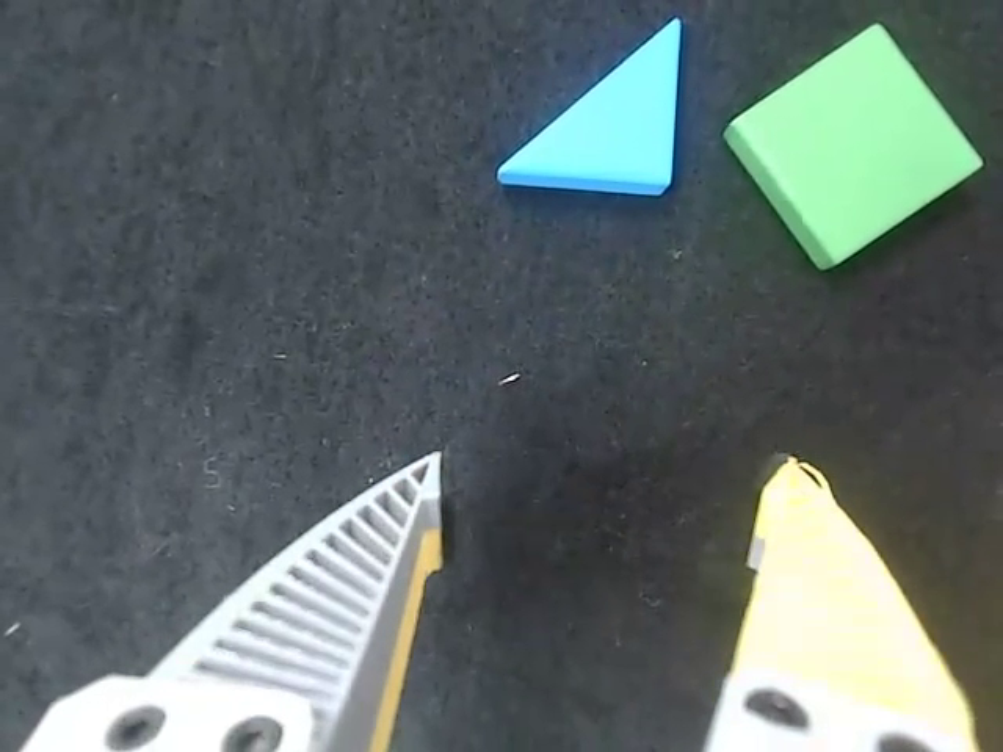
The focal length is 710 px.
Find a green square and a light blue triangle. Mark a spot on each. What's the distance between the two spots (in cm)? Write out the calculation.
Green square: at (853, 141), depth ≈ 13.8 cm
Light blue triangle: at (604, 132), depth ≈ 14.0 cm
Difference in the image plane ≈ 4.8 cm
Depth difference = 14.0 − 13.8 = 0.2 cm
Straight-line distance = √(difference in the image plane² + depth difference²) = √(4.8² + 0.2²) = 4.8 cm
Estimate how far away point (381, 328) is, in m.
0.148
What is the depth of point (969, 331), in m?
0.144
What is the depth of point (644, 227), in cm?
14.7
